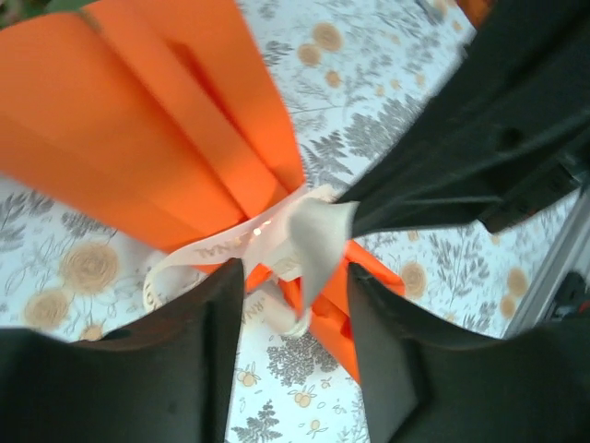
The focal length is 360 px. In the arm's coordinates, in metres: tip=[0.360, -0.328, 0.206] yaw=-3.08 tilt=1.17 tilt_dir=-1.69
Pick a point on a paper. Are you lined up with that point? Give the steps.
Paper: pixel (138, 121)
Where the gripper would land if it went straight down: (294, 267)
Error right in the picture ≈ -0.070 m
Error up in the picture ≈ 0.098 m
Picture right, in the arm's axes = (cos(yaw), sin(yaw)) = (cos(-3.08), sin(-3.08)) = (-0.998, -0.062)
Picture up, in the arm's axes = (-sin(yaw), cos(yaw)) = (0.062, -0.998)
Move = error right * picture right + error up * picture up = -0.070 * (-0.998, -0.062) + 0.098 * (0.062, -0.998) = (0.076, -0.093) m
Goal = tip + move = (0.360, -0.328) + (0.076, -0.093) = (0.436, -0.421) m
Length of the move = sqrt(0.076^2 + (-0.093)^2) = 0.120 m
Lined up (within 0.02 m)? 0.120 >= 0.02, so no
